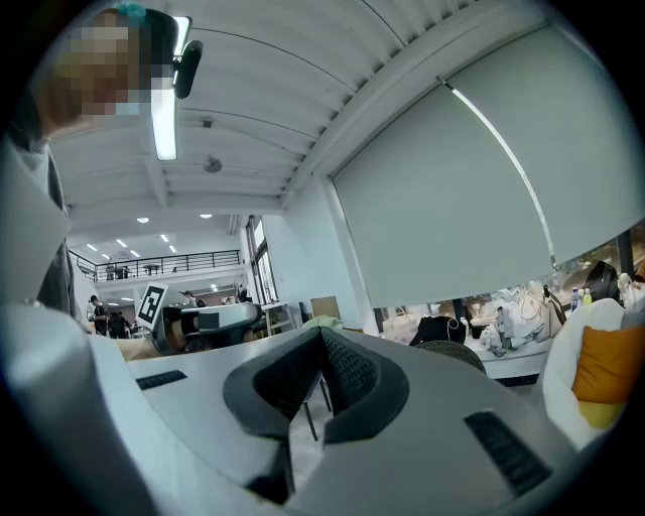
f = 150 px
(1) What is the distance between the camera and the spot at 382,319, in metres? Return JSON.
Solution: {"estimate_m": 1.630}
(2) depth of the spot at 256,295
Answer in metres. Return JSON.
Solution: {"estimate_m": 5.304}
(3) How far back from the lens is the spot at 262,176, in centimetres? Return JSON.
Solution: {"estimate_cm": 197.9}
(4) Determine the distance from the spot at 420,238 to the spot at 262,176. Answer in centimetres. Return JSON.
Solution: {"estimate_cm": 213.3}
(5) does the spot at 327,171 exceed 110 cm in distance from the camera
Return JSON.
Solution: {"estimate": true}
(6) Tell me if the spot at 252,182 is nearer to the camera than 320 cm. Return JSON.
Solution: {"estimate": true}
